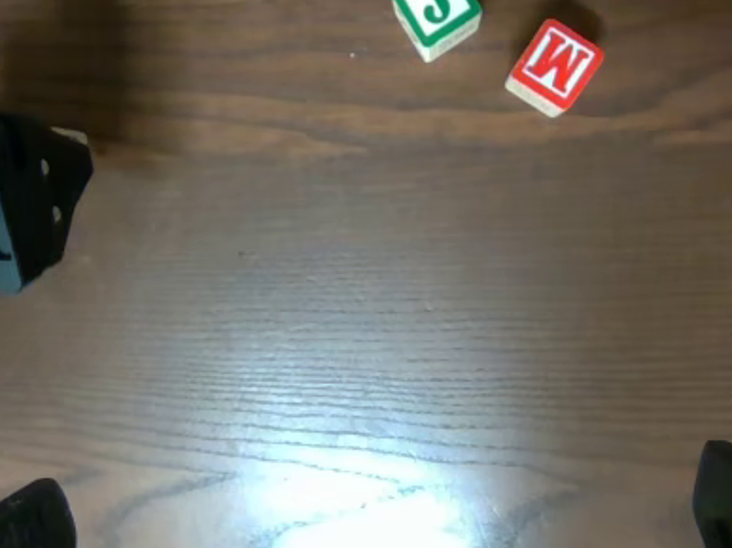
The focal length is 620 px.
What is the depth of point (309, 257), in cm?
32.6
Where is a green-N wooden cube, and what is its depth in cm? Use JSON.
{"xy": [435, 4], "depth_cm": 27.0}
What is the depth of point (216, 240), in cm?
33.1
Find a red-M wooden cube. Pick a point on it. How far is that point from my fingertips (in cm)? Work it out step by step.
Where the fingertips would meet: at (359, 511), depth ~ 9.5 cm
Red-M wooden cube: at (558, 65), depth ~ 26.8 cm
Forward = object depth - fingertip depth = 26.8 - 9.5 = 17.3 cm
Right of the fingertips ~ 8.7 cm
Down from the fingertips ~ -13.1 cm
Straight-line distance = sqrt(forward**2 + right**2 + down**2) = sqrt(17.3**2 + 8.7**2 + (-13.1)**2) = 23.4 cm
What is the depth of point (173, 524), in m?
0.363
